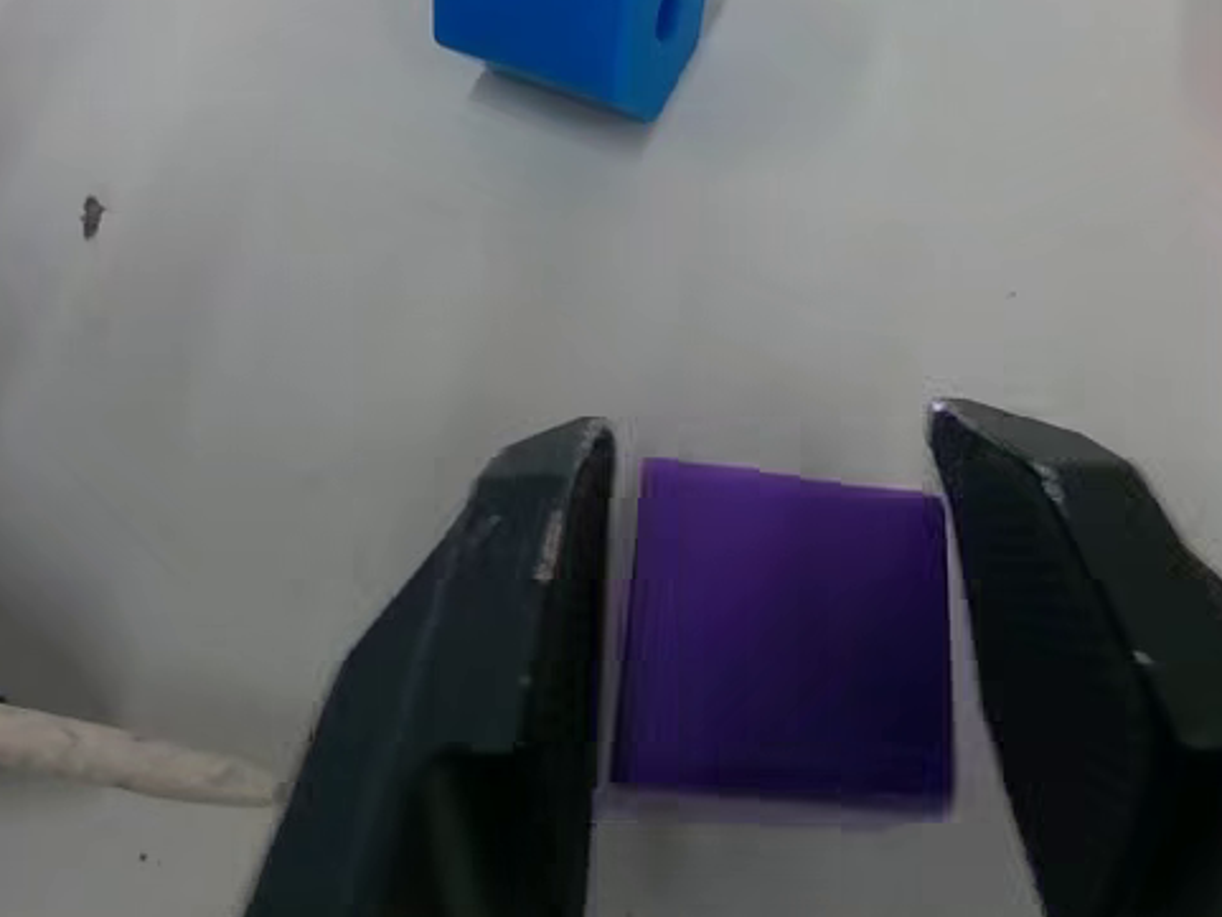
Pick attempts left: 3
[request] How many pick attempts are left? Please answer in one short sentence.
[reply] There are 3 pick attempts left.
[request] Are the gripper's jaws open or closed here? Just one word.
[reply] Open
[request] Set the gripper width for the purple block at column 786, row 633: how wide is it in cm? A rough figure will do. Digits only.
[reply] 3
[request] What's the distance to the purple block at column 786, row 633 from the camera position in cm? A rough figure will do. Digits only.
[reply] 9
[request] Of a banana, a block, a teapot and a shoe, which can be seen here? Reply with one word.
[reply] Block
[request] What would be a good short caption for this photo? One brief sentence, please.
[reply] A dark two-fingered gripper is positioned around an object on a pale surface.
